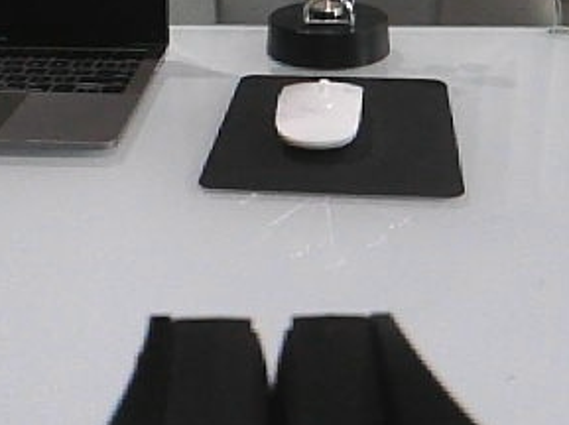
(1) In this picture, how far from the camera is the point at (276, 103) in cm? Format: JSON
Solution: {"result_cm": 71.5}
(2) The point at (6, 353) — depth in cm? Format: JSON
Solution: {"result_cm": 44.9}
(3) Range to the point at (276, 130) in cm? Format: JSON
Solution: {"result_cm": 66.9}
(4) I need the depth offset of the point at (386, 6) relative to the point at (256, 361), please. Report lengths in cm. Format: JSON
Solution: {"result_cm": 88.5}
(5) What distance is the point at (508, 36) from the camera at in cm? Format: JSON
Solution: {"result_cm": 86.1}
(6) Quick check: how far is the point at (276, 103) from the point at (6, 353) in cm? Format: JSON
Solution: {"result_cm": 32.7}
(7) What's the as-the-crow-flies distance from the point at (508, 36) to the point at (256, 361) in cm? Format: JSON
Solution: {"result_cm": 79.8}
